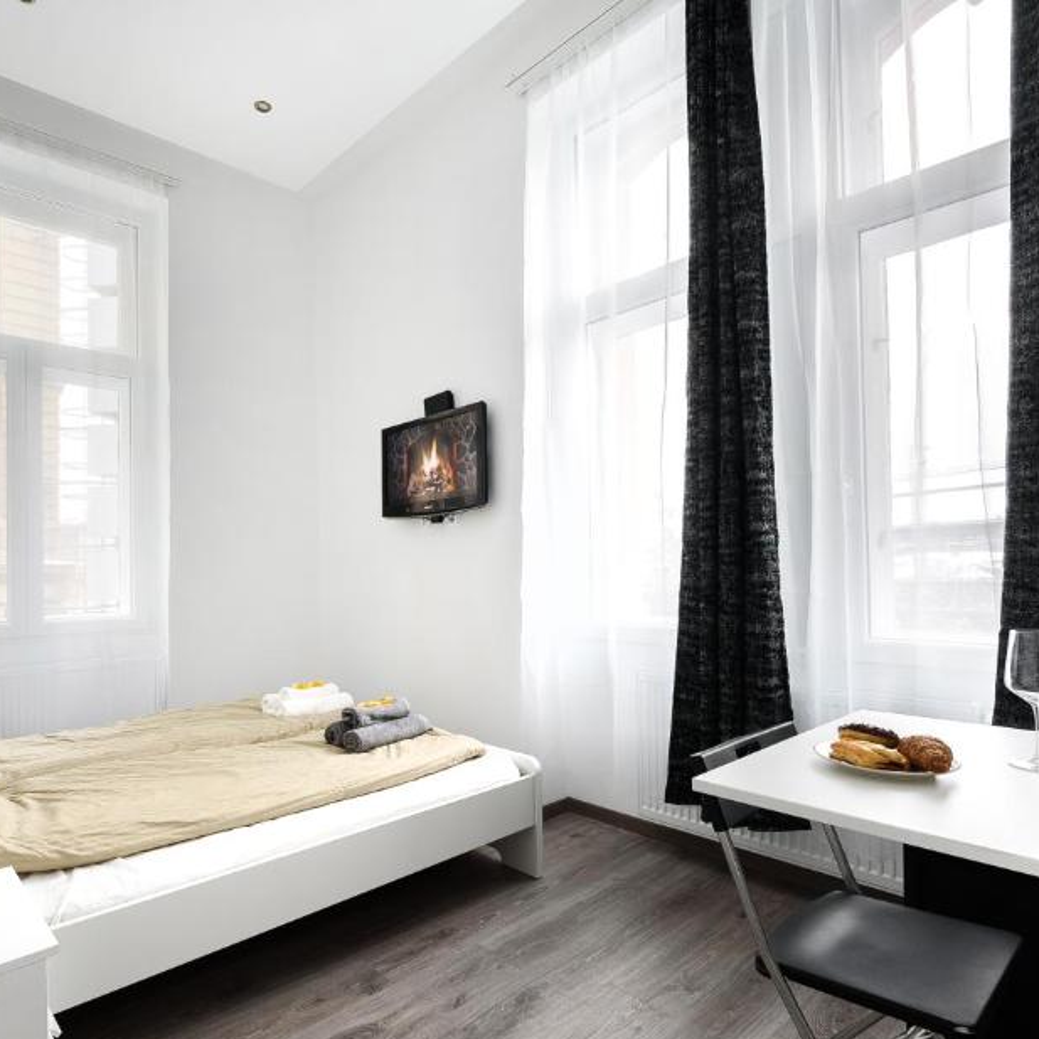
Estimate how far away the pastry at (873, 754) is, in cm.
128.7
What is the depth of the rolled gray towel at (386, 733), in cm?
254.5
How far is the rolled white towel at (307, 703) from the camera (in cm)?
303.5
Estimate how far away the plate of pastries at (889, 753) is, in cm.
127.5
